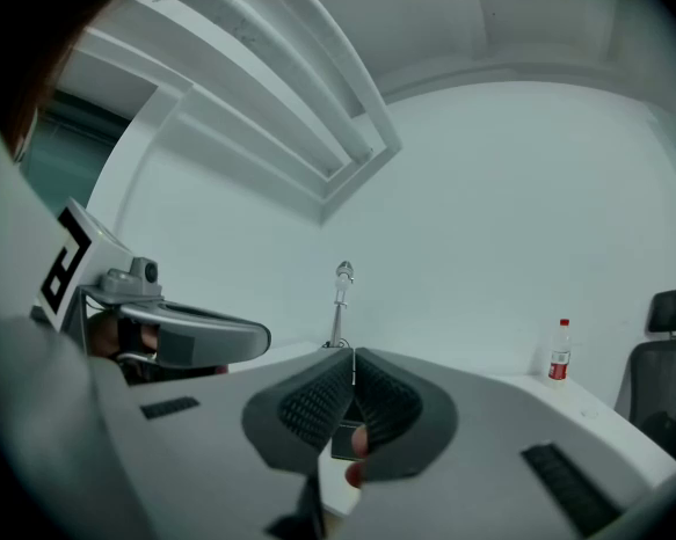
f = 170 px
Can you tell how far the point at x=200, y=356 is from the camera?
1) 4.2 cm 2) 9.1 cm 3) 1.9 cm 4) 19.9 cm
2) 9.1 cm
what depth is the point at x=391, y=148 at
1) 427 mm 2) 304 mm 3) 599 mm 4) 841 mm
4) 841 mm
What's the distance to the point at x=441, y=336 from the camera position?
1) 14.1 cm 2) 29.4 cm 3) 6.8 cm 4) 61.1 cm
4) 61.1 cm
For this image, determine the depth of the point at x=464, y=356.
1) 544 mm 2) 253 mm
1) 544 mm
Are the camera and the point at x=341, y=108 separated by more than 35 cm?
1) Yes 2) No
1) Yes
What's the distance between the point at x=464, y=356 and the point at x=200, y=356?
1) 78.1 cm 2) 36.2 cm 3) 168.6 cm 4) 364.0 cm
1) 78.1 cm
